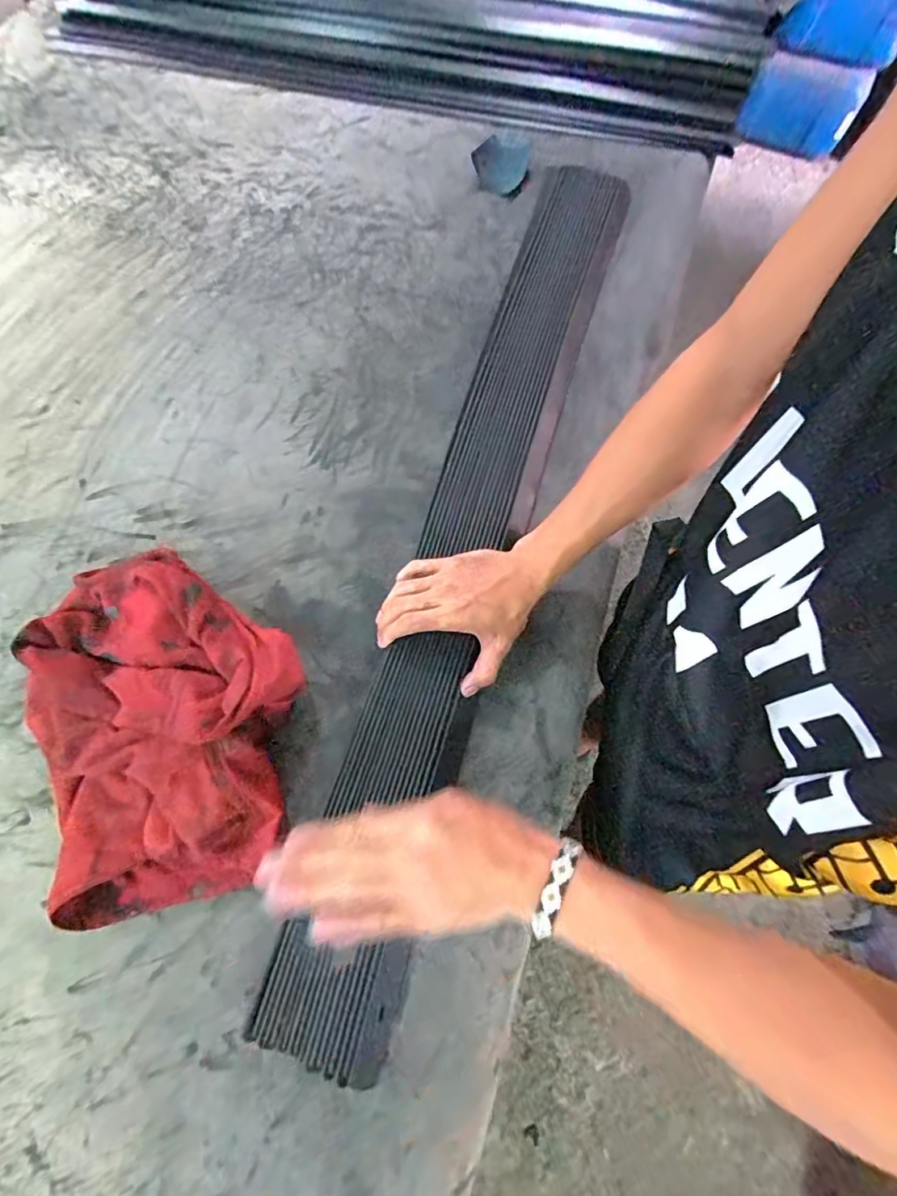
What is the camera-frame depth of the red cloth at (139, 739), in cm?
46.7
